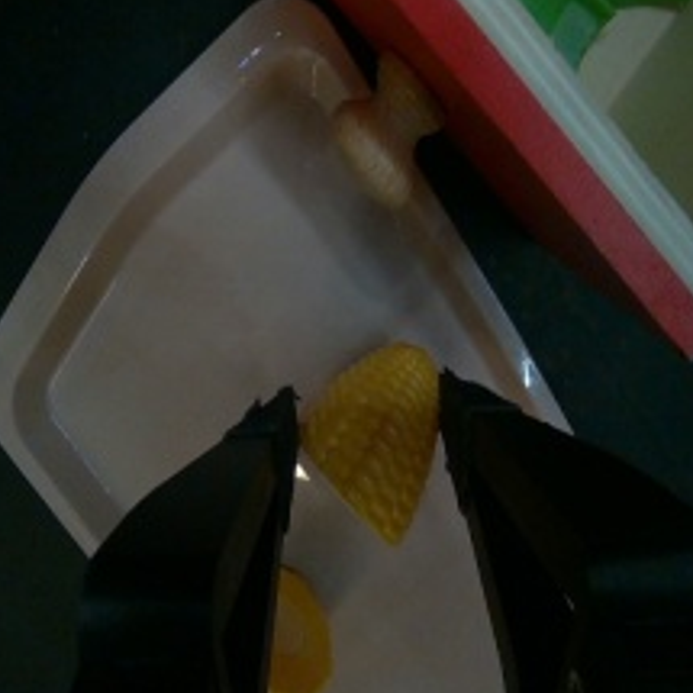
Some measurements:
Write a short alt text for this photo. A dim view of a black gripper around a yellow corn piece over a pale tray, with a red-sided container nearby.
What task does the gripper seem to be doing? It seems to be picking up or putting down a piece of toy corn on a tray.
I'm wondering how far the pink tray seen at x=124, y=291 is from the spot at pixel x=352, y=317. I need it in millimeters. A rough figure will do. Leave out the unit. 78
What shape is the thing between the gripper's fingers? A cone tapering to a point
